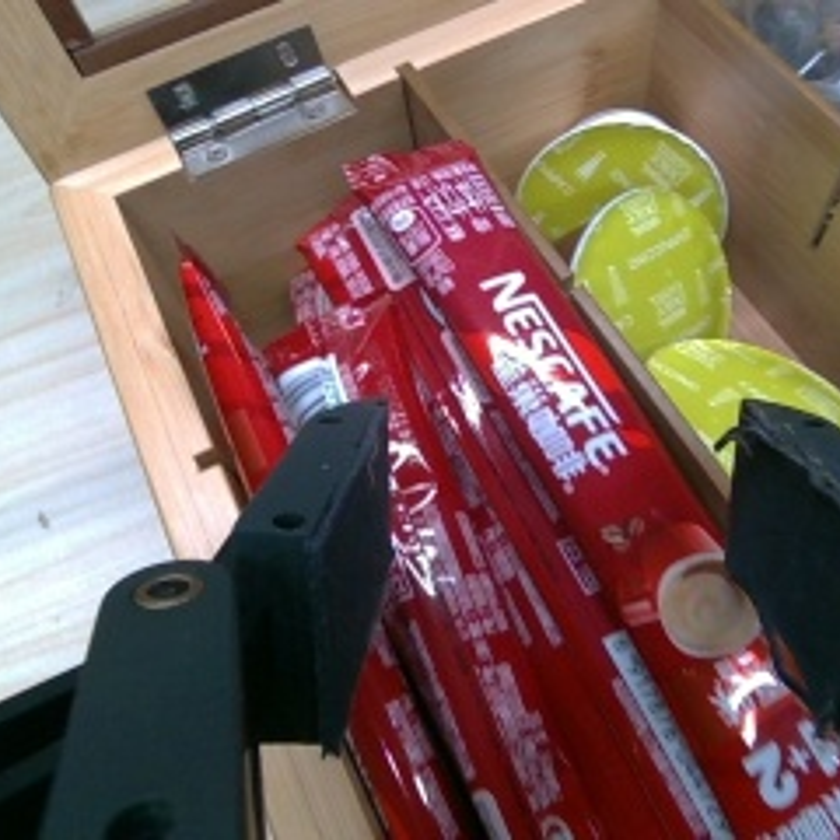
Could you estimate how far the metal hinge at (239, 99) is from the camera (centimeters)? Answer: approximately 16.7 centimeters
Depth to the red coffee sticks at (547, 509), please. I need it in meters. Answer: approximately 0.121 meters
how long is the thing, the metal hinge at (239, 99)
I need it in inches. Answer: approximately 1.5 inches
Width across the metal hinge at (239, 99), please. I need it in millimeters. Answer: approximately 21 millimeters
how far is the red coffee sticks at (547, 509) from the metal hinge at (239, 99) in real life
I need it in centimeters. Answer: approximately 11.7 centimeters
